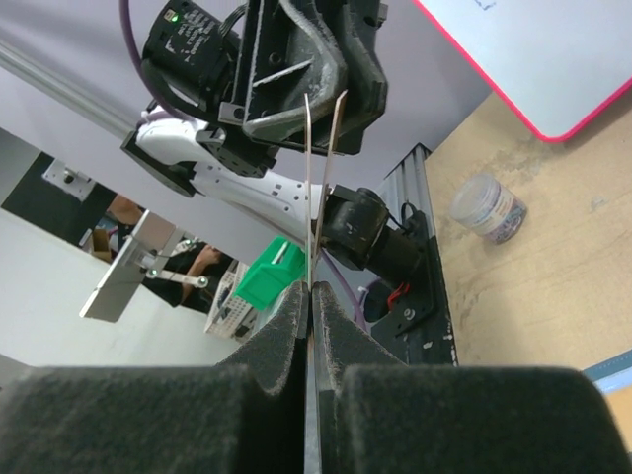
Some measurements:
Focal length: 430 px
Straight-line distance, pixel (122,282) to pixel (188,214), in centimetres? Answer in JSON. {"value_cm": 38.2}
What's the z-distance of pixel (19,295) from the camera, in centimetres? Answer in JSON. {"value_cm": 264.5}
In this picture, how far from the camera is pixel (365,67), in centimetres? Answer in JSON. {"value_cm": 16.7}
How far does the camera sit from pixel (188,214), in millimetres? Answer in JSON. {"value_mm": 1127}
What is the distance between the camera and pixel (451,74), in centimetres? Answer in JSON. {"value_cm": 69.9}
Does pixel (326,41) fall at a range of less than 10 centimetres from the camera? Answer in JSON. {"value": false}
